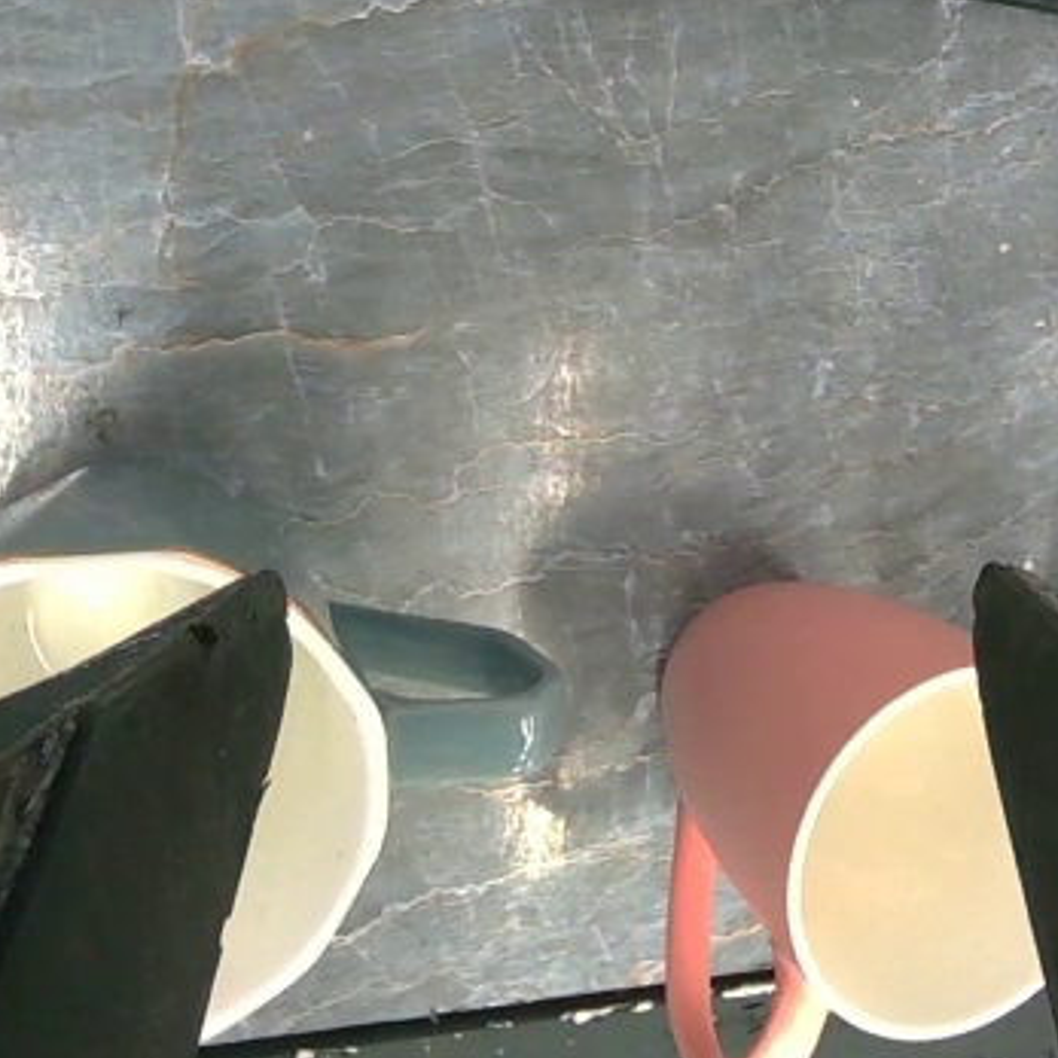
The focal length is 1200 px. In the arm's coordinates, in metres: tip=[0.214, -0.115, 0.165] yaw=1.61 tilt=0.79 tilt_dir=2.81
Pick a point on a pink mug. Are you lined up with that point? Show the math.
Pink mug: at (818, 705)
Going straight down, the gripper lands at: (415, 447)
Error right in the image ≈ 0.067 m
Error up in the image ≈ -0.046 m
Image right, in the arm's axes = (cos(yaw), sin(yaw)) = (cos(1.61), sin(1.61)) = (-0.039, 0.999)
Image up, in the arm's axes = (-sin(yaw), cos(yaw)) = (-0.999, -0.039)
Move = error right × image right + error up × image up = 0.067 × (-0.039, 0.999) + (-0.046) × (-0.999, -0.039) = (0.043, 0.069) m
Goal = tip + move = (0.214, -0.115) + (0.043, 0.069) = (0.257, -0.046) m
Distance to move = √(0.043² + 0.069²) = 0.081 m
Lined up (within 0.02 m)? 0.081 ≥ 0.02, so no
